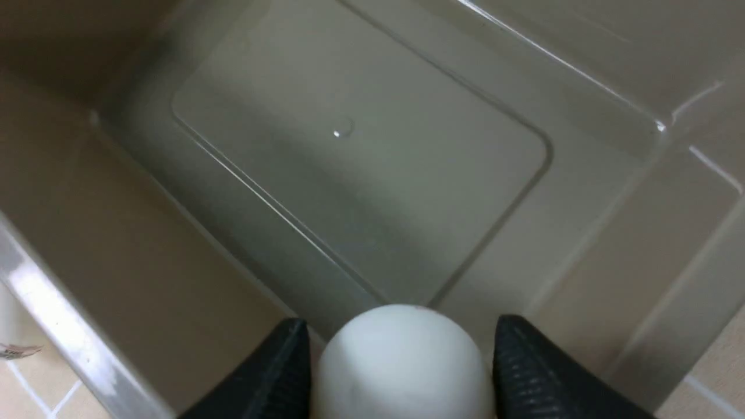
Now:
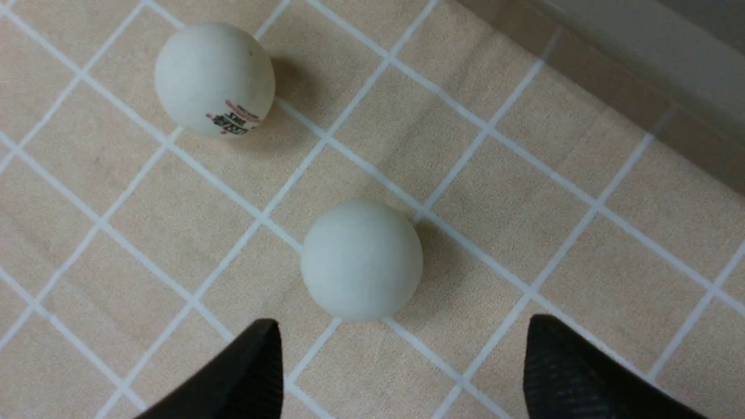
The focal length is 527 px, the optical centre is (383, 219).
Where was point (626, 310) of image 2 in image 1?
out of view
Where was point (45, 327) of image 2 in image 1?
out of view
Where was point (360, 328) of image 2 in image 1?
out of view
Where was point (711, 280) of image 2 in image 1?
out of view
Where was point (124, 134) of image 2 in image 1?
out of view
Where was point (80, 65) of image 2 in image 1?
out of view
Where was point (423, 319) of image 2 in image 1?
out of view
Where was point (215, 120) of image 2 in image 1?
out of view
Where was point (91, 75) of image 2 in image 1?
out of view
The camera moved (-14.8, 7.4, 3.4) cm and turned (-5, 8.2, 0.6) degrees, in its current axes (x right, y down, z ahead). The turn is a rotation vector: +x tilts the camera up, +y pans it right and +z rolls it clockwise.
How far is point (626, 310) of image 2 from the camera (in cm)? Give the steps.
Same point in image 1: out of view, so can't triangulate
Depth by eye: about 18.6 cm
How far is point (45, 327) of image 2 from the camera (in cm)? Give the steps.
Same point in image 1: out of view, so can't triangulate
Depth by eye: about 19.9 cm
